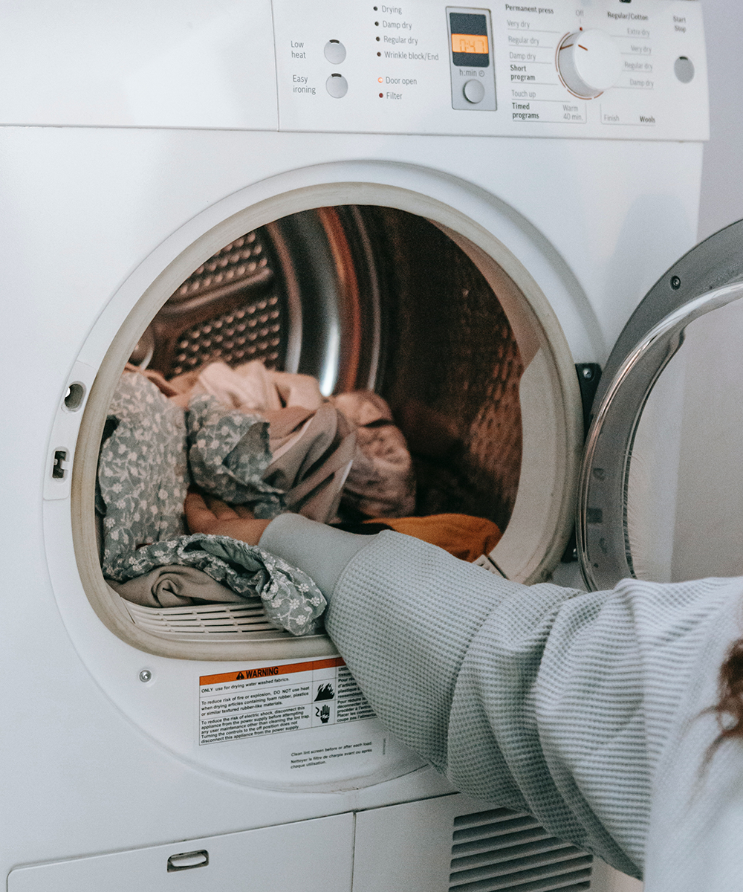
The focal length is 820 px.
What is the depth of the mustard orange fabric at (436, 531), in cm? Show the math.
Edge pixels: (365, 520), (472, 561)
Real size ~ 14.6 cm
Apparent size = sqrt((472 - 365)**2 + (561 - 520)**2) = 115 px
Depth = focal length * real size / apparent size = 820 * 14.6 / 115 = 104.1 cm
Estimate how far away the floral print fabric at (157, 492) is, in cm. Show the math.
Edge pixels: (102, 534), (326, 600)
Real size ~ 25.2 cm
Apparent size = sqrt((326 - 102)**2 + (600 - 534)**2) = 234 px
Depth = focal length * real size / apparent size = 820 * 25.2 / 234 = 88.3 cm
